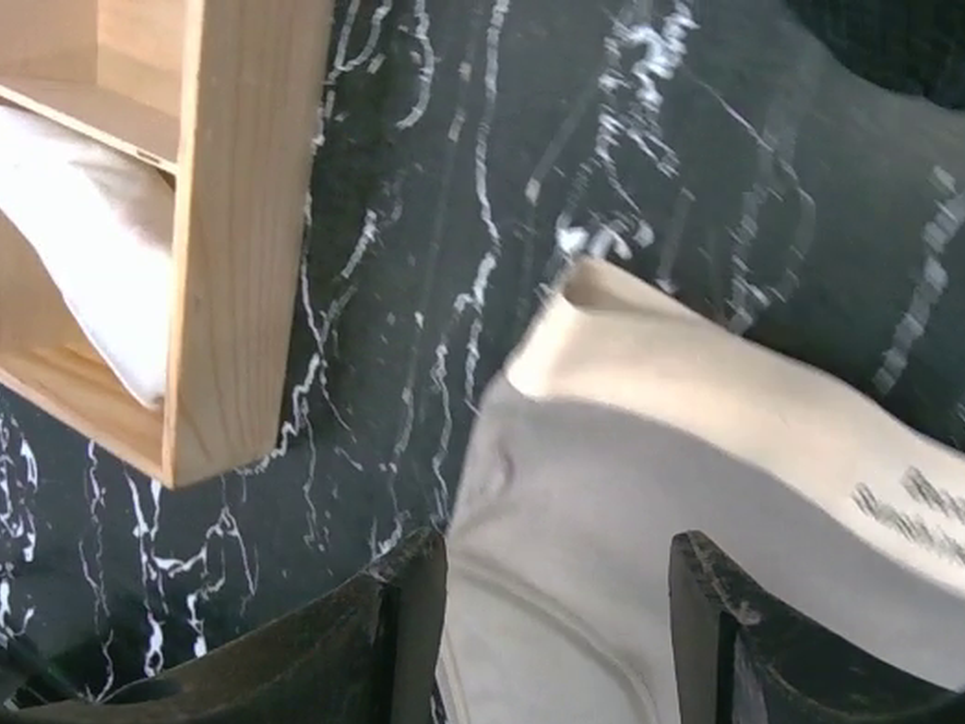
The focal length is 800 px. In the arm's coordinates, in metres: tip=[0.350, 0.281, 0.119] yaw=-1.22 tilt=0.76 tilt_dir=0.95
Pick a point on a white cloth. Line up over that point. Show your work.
White cloth: pixel (655, 433)
Going straight down, the gripper lands at: (723, 433)
Offset right in the image ≈ -0.024 m
Offset up in the image ≈ -0.004 m
Image right, in the arm's axes = (cos(yaw), sin(yaw)) = (cos(-1.22), sin(-1.22)) = (0.344, -0.939)
Image up, in the arm's axes = (-sin(yaw), cos(yaw)) = (0.939, 0.344)
Move = offset right × image right + offset up × image up = -0.024 × (0.344, -0.939) + (-0.004) × (0.939, 0.344) = (-0.012, 0.021) m
New position = tip + move = (0.350, 0.281) + (-0.012, 0.021) = (0.338, 0.302) m
Distance to move = √((-0.012)² + 0.021²) = 0.024 m
Lined up before moving (within 0.02 m)? 0.024 ≥ 0.02, so no
